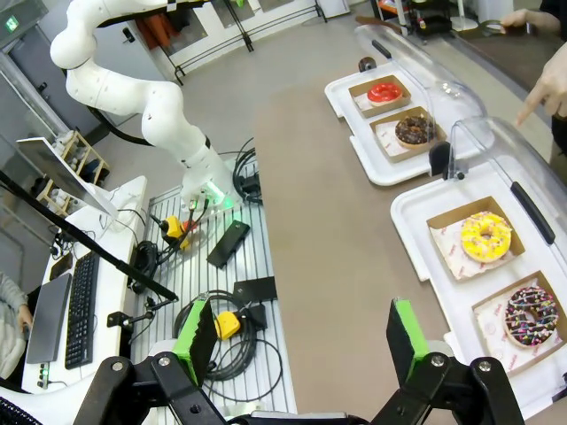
- What is the distance between the camera and the sprinkled donut at (531, 315)?
- 0.36 m.
- What is the distance between the camera and point (34, 227)?
- 2.25 m.
- What is the distance between the camera and point (511, 343)?
- 0.38 m.
- What is the distance between the camera and point (296, 78)?
- 2.77 m.
- What is the distance between the camera and point (163, 164)?
- 2.89 m.
- What is the distance between the camera and point (341, 246)?
- 0.61 m.
- how far away is point (213, 69) from the camera in this shot
- 3.72 m.
- Compute the depth of point (446, 189) in camera coordinates.
- 0.57 m.
